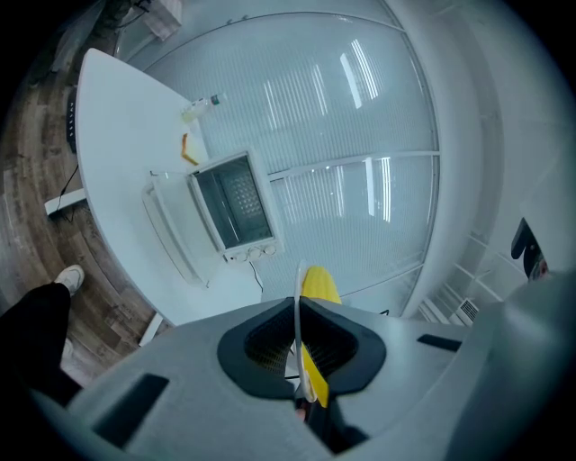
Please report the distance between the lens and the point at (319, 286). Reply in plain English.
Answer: I'd say 13.1 centimetres.
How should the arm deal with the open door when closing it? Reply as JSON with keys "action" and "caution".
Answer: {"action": "push the door's outer face so it swings on its hinge until it latches", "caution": "keep the gripper out of the gap and push gently so the unit doesn't slide"}
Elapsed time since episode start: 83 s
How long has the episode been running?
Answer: 83 seconds
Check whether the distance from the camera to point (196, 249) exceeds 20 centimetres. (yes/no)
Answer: yes
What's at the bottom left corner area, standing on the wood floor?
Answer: a person in dark trousers
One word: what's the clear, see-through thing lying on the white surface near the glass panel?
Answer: bottle
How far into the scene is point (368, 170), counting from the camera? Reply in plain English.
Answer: Roughly 69.8 centimetres from the viewpoint.
